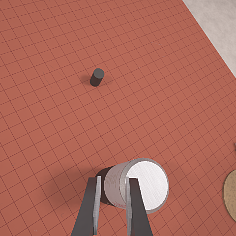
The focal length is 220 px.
1. How far into the scene is the cap near (97, 77), counting from the camera? Roughly is fine.
about 35 centimetres
2. If I'm looking through this camera, how far away is the can near (147, 181)? Roughly is fine.
about 21 centimetres
3. What's the distance to the spot at pixel (86, 74) from the camera position? Roughly is fine.
about 38 centimetres
4. how far away is the spot at pixel (125, 5) from the camera in this shot
Roughly is fine.
about 45 centimetres
5. For this image, determine the depth of the spot at pixel (208, 120). Roughly is fine.
about 43 centimetres
6. Give me the depth of the spot at pixel (109, 13). Roughly is fine.
about 43 centimetres
7. What's the camera's distance to the spot at pixel (51, 114)? Roughly is fine.
about 34 centimetres
